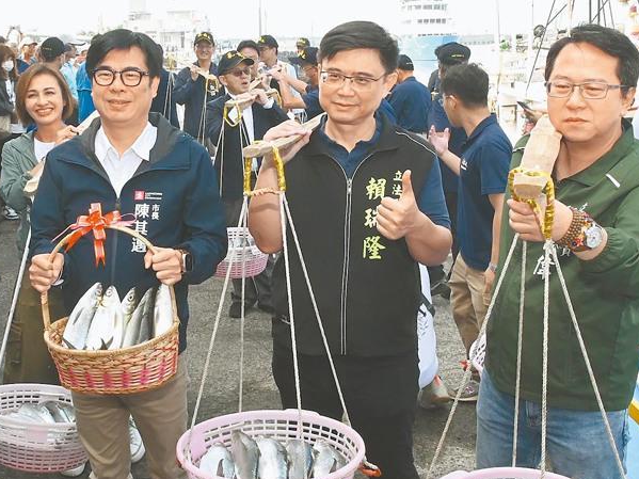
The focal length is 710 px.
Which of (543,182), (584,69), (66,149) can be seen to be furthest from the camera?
(66,149)

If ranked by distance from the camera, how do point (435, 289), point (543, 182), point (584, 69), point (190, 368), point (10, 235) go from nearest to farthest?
point (543, 182) → point (584, 69) → point (190, 368) → point (435, 289) → point (10, 235)

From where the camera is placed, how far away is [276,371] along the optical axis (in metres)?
3.20

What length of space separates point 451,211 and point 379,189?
432 centimetres

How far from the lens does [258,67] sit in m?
8.47

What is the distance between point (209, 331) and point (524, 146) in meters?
4.45

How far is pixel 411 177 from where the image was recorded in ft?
9.41

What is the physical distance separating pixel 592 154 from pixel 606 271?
20.2 inches

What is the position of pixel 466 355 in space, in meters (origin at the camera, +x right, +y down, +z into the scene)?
(1.14, 0.92, 5.72)

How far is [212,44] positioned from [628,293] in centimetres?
795

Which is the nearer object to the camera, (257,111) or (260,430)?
(260,430)

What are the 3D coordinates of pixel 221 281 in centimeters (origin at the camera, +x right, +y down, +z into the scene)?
(-113, 48, 815)

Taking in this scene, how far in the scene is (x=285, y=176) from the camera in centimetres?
295

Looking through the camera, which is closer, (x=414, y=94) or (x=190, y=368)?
(x=190, y=368)

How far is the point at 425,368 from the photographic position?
469 cm

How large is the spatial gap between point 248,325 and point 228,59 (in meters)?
2.68

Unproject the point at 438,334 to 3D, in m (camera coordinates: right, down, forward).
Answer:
(1.08, 0.87, 6.67)

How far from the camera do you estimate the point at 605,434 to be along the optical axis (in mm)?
2640

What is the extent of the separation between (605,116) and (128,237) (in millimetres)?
1802

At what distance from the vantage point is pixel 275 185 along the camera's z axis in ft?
9.55

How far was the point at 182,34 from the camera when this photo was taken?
5845 cm

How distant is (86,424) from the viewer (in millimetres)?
2894

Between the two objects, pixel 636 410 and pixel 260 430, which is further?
pixel 636 410
